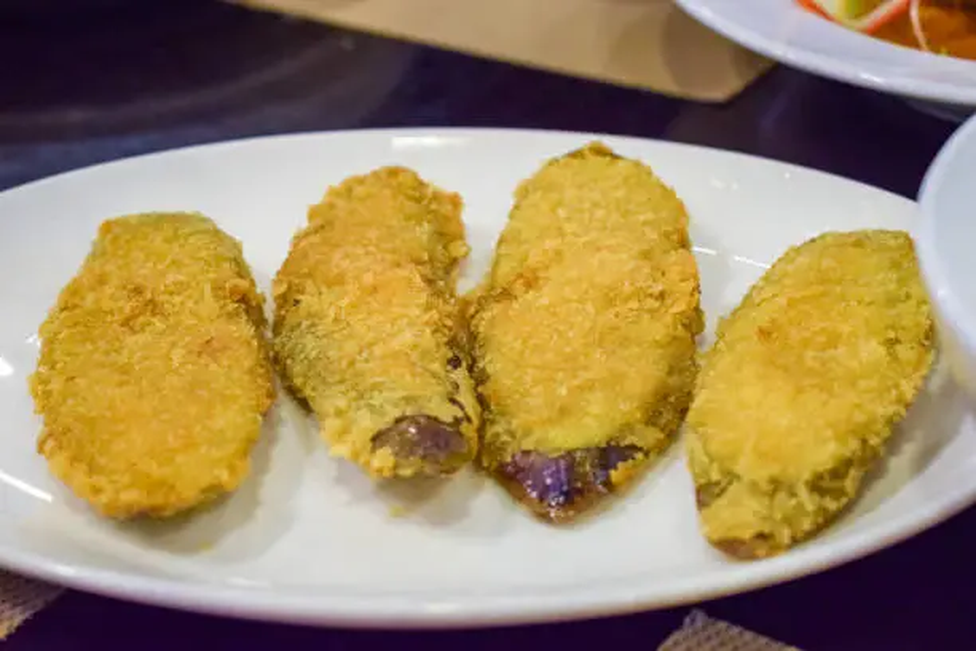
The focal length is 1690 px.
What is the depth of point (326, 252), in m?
0.439
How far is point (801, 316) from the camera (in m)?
0.401
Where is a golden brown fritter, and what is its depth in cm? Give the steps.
Position in the image: (586, 332)
Edges: (557, 517), (611, 153)
Size in pixels = √((611 - 557)² + (517 - 153)²) = 368 px
Physical size ≈ 9.0 cm
Depth = focal length × physical size / size in pixels = 1690 × 9.0 / 368 = 41.3 cm
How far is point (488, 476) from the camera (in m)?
0.390
